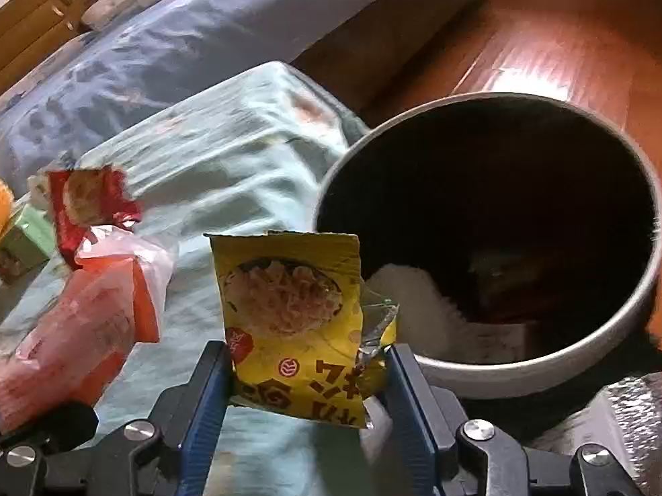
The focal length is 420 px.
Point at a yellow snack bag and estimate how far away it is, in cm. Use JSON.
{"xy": [289, 289], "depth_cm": 11.7}
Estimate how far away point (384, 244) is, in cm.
27.9
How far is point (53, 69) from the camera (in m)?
1.74
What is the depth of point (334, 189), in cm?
25.3
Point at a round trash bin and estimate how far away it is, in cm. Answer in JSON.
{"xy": [521, 195], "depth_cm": 27.3}
